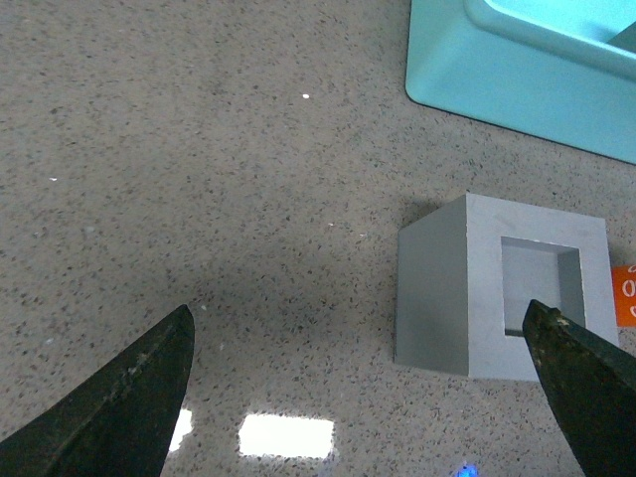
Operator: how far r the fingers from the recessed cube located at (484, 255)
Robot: 0.116 m
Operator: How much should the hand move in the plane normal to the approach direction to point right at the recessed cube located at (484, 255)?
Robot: right by 0.071 m, down by 0.034 m
